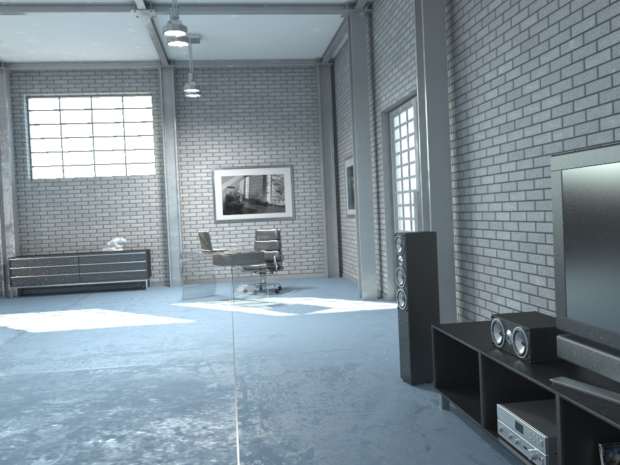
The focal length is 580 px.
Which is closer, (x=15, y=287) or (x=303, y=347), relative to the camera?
(x=303, y=347)

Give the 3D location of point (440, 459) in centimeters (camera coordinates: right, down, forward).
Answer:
(63, 109, 284)

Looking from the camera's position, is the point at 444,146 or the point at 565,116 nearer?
the point at 565,116

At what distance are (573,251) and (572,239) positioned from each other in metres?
0.05

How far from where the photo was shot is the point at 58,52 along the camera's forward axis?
9450 millimetres

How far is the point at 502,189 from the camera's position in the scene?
14.4 ft

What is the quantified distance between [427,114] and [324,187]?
18.5ft

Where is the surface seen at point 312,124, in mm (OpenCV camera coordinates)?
(55, -2016, 10877)

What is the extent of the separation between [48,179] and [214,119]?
312cm

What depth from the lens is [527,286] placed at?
410 cm

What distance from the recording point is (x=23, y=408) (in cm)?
387

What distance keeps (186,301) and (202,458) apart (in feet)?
18.5

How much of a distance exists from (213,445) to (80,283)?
7.54 meters

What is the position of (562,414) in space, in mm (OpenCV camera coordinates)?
(950, 685, 2222)

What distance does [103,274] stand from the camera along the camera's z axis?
9928 millimetres

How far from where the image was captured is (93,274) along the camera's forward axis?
990cm

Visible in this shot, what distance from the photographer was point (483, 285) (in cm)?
480

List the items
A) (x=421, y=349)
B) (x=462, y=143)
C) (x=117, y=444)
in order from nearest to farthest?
(x=117, y=444) < (x=421, y=349) < (x=462, y=143)

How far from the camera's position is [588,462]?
7.35 feet

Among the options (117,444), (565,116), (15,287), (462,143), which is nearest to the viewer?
(117,444)

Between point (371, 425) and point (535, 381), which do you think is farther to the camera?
point (371, 425)

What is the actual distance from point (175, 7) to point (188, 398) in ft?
13.9

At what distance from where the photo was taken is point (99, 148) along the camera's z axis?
1055 cm
